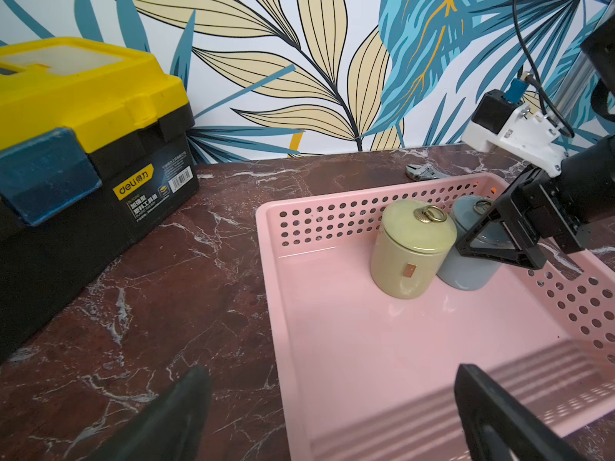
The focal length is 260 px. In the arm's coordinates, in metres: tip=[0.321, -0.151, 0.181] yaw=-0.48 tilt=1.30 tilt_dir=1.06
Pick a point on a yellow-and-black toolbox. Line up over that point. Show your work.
Yellow-and-black toolbox: pixel (80, 170)
Where the gripper would land: (308, 458)
Error right in the image ≈ -0.228 m
Error up in the image ≈ 0.177 m
Image right, in the arm's axes = (cos(yaw), sin(yaw)) = (cos(-0.48), sin(-0.48)) = (0.887, -0.462)
Image up, in the arm's axes = (-sin(yaw), cos(yaw)) = (0.462, 0.887)
Move = error right * image right + error up * image up = -0.228 * (0.887, -0.462) + 0.177 * (0.462, 0.887) = (-0.120, 0.262) m
Target = tip + move = (0.321, -0.151) + (-0.120, 0.262) = (0.201, 0.111) m
Length of the move = sqrt((-0.120)^2 + 0.262^2) = 0.288 m
Lined up before the move (within 0.02 m)? 0.288 >= 0.02, so no
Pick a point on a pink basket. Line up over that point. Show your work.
Pink basket: pixel (574, 343)
Where the gripper would land: (308, 458)
Error right in the image ≈ 0.297 m
Error up in the image ≈ 0.097 m
Image right, in the arm's axes = (cos(yaw), sin(yaw)) = (cos(-0.48), sin(-0.48)) = (0.887, -0.462)
Image up, in the arm's axes = (-sin(yaw), cos(yaw)) = (0.462, 0.887)
Move = error right * image right + error up * image up = 0.297 * (0.887, -0.462) + 0.097 * (0.462, 0.887) = (0.308, -0.051) m
Target = tip + move = (0.321, -0.151) + (0.308, -0.051) = (0.629, -0.202) m
Length of the move = sqrt(0.308^2 + (-0.051)^2) = 0.312 m
Lined up before the move (within 0.02 m)? 0.312 >= 0.02, so no
